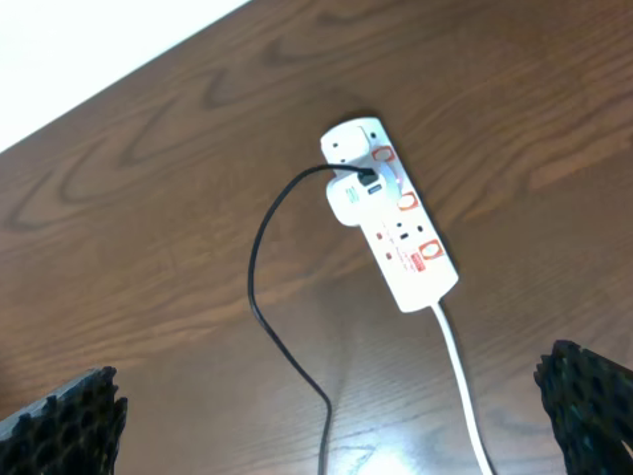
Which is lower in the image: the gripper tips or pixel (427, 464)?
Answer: Pixel (427, 464) is lower in the image.
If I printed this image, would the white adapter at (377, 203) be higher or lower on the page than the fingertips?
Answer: The white adapter at (377, 203) is higher in the image.
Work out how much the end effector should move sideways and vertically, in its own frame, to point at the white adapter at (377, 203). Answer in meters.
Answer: Shift 0.06 meters to the right and 0.07 meters down.
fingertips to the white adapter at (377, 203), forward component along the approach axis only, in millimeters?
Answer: About 315 millimeters, forward only.
